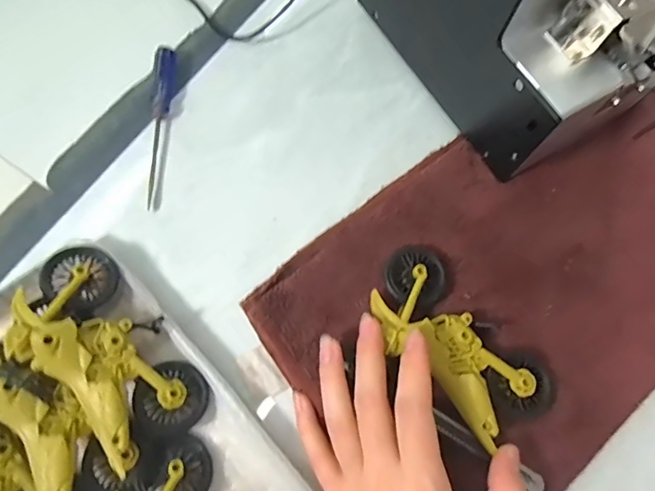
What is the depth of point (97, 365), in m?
0.223
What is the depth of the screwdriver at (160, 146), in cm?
30.7
